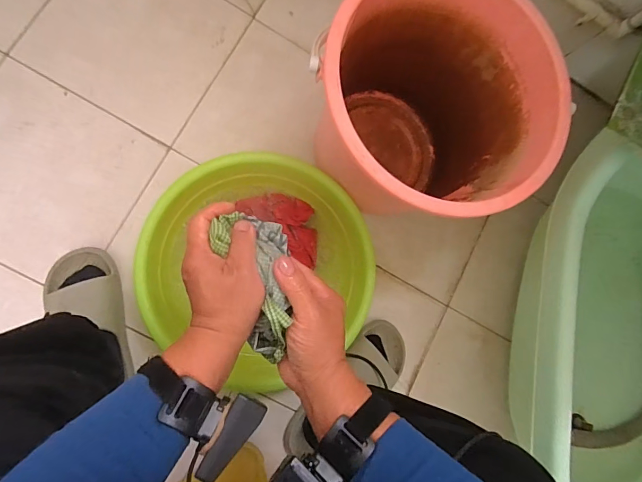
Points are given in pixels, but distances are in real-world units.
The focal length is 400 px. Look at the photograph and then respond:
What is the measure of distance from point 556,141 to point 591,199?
14.8 centimetres

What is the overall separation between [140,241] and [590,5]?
86.6cm

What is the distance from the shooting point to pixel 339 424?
1.047ft

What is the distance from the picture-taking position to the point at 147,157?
704 mm

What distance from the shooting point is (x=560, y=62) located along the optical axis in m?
0.527

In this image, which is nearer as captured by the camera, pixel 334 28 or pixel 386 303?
pixel 334 28

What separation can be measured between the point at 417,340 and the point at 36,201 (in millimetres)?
718

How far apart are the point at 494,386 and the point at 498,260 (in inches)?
9.62

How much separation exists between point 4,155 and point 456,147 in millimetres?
780

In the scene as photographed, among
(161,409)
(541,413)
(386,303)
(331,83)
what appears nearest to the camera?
(161,409)

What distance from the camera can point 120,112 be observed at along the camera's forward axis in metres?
0.703

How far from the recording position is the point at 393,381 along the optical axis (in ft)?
2.315

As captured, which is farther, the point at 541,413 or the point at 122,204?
the point at 122,204

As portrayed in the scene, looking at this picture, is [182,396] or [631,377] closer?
[182,396]

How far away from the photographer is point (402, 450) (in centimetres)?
30.6

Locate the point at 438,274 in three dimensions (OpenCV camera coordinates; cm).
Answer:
(23.6, 6.7, 79.9)

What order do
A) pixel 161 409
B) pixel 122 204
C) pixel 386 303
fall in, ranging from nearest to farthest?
pixel 161 409
pixel 122 204
pixel 386 303

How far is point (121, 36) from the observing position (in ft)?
2.362

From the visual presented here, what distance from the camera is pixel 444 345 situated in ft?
2.568

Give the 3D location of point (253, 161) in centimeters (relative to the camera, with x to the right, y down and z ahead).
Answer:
(-10.6, -12.5, 62.7)

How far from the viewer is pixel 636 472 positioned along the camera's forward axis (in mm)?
765

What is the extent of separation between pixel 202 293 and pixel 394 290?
1.651ft

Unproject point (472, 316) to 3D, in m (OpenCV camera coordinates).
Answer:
(0.304, 0.151, 0.799)
